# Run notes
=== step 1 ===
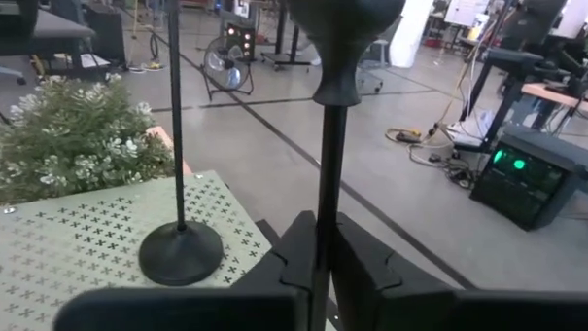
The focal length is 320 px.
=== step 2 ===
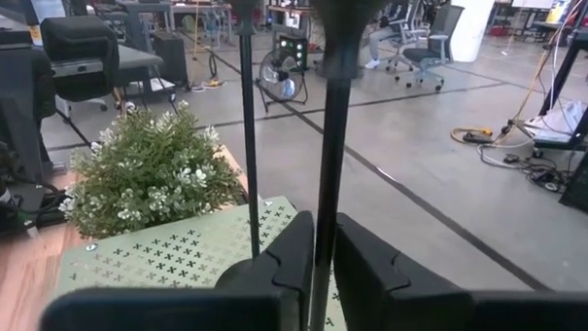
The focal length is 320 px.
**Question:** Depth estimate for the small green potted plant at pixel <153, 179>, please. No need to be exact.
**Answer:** 0.3 m.

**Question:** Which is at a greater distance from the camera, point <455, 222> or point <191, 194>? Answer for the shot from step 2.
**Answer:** Point <455, 222>.

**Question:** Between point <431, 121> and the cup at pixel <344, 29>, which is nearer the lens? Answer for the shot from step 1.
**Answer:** The cup at pixel <344, 29>.

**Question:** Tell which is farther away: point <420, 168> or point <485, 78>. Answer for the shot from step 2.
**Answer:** Point <485, 78>.

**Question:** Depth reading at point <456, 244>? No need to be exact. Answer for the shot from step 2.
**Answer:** 1.7 m.

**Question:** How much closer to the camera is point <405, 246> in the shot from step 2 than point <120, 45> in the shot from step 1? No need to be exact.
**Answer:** 1.7 m.

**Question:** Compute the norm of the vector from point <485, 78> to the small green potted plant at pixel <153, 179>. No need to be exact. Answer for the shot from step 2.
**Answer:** 5.6 m.

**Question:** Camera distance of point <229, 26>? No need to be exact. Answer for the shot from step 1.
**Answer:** 4.3 m.

